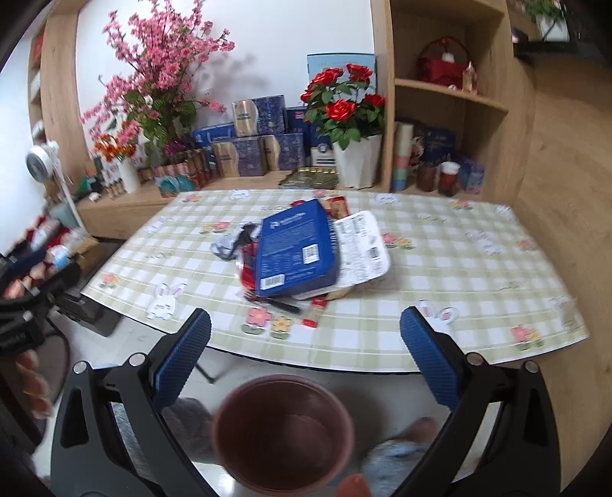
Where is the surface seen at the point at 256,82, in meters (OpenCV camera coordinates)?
(-0.233, -0.753, 0.880)

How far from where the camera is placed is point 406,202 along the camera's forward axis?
2.080 feet

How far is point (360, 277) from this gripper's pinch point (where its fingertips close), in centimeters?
21.4

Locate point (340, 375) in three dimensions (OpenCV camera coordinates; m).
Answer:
(0.115, 0.448, 0.716)

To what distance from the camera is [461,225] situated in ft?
1.741

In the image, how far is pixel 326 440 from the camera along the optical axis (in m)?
0.420

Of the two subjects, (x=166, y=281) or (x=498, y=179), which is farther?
(x=498, y=179)

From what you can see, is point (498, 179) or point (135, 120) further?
point (135, 120)

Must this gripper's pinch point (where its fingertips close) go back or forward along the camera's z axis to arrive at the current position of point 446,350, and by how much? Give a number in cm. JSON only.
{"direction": "back", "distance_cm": 5.8}

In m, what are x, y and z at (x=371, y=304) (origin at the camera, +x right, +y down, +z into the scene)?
(0.105, 0.095, 0.364)

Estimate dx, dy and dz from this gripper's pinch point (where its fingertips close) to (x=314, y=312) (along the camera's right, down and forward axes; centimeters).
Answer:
(1.1, 6.9, 22.9)

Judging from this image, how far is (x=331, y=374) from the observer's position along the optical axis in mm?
720

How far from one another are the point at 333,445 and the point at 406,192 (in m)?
0.783

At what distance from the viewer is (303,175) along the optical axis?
90.6 cm

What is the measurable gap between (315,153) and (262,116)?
27.6cm

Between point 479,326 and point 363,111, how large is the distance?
2.037 feet

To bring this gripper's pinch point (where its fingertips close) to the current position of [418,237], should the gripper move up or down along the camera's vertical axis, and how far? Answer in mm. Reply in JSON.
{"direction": "up", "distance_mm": 54}

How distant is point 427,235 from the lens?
19.78 inches

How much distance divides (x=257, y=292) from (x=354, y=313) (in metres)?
0.152

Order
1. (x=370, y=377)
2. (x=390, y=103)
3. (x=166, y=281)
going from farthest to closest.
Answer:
(x=370, y=377) > (x=390, y=103) > (x=166, y=281)

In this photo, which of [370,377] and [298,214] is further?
[370,377]

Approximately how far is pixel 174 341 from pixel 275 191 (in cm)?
68.7

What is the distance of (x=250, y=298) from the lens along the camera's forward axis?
38.7cm

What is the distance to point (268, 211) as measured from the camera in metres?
0.628

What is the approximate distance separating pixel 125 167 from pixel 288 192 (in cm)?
99.5

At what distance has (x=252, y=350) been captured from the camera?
0.308 metres

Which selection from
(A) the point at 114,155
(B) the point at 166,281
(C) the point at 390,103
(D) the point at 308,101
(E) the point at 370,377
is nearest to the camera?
(B) the point at 166,281
